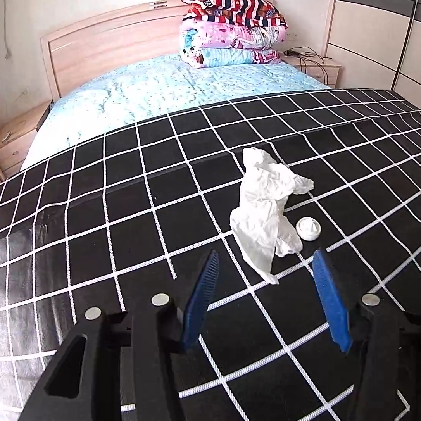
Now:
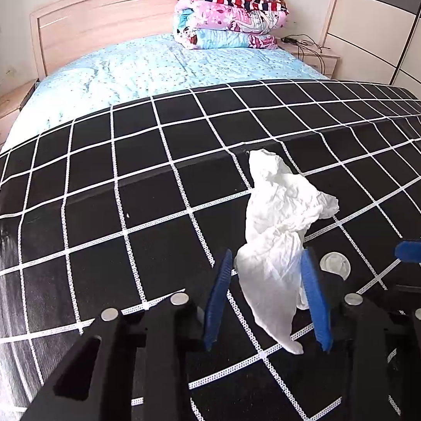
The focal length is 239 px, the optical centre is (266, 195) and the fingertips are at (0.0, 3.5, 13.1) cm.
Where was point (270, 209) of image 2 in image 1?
[257, 187]
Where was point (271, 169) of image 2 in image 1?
[258, 160]
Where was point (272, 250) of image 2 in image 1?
[256, 210]
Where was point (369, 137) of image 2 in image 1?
[350, 135]
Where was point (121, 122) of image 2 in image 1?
[144, 134]
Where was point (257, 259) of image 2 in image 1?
[245, 216]
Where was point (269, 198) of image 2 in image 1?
[256, 179]
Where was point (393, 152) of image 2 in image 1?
[371, 146]
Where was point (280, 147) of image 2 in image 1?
[269, 146]
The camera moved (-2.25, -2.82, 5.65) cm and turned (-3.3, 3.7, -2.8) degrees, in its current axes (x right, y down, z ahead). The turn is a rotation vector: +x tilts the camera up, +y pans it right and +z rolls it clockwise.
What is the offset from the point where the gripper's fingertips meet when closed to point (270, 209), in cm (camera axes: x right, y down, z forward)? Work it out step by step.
Match in image 1: (257, 187)
Lens distortion: small
Without the rotation = (257, 187) rotated by (3.3, -3.7, 2.8) degrees = (242, 172)
Shift in y = 172 - 209 = -37 px
Pixels from centre = 172 - 195 = -23 px
Depth = (focal length * move down - pixels from centre * move ahead) / shift = (239 * (-2.82) - (-23) * 5.65) / (-37) = (-673.98 - (-129.95)) / (-37) = -544.03 / (-37) = 14.7 cm
Right of the camera = (x - centre x) * depth / focal length = (270 - 266) * 14.7 / 239 = 0.2 cm
Down from the camera = (y - centre y) * depth / focal length = (209 - 195) * 14.7 / 239 = 0.9 cm
From the fingertips = (right, down, depth) - fingertips = (0.2, 0.9, 14.7) - (0.0, 3.5, 13.1) = (0.2, -2.6, 1.6) cm
Between the fingers? no
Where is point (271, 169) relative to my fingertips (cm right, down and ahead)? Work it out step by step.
Match in image 1: (258, 160)
Lens distortion: small
Without the rotation = (258, 160) rotated by (3.3, -3.7, 2.8) degrees = (244, 145)
Shift in x = 244 - 271 = -27 px
Pixels from centre = 244 - 266 = -22 px
Depth = (focal length * move right - pixels from centre * move ahead) / shift = (239 * (-2.25) - (-22) * 5.65) / (-27) = (-537.75 - (-124.3)) / (-27) = -413.45 / (-27) = 15.3 cm
Right of the camera = (x - centre x) * depth / focal length = (271 - 266) * 15.3 / 239 = 0.3 cm
Down from the camera = (y - centre y) * depth / focal length = (169 - 195) * 15.3 / 239 = -1.7 cm
From the fingertips = (right, down, depth) - fingertips = (0.3, -1.7, 15.3) - (0.0, 3.5, 13.1) = (0.3, -5.2, 2.2) cm
Between the fingers? no
